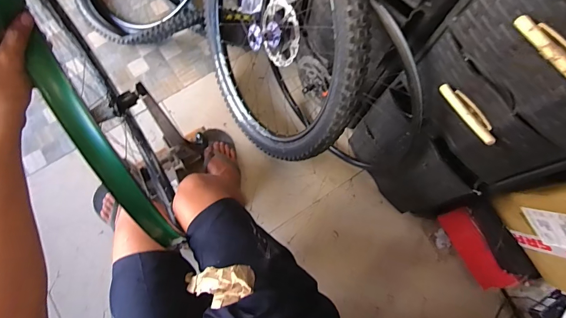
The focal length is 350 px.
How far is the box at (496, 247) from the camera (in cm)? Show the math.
Edge pixels: (475, 196), (533, 280)
Real size ~ 28.4 cm
Size in pixels = sqrt((533 - 475)**2 + (280 - 196)**2) = 102 px
Depth = focal length * real size / size in pixels = 350 * 28.4 / 102 = 97.5 cm
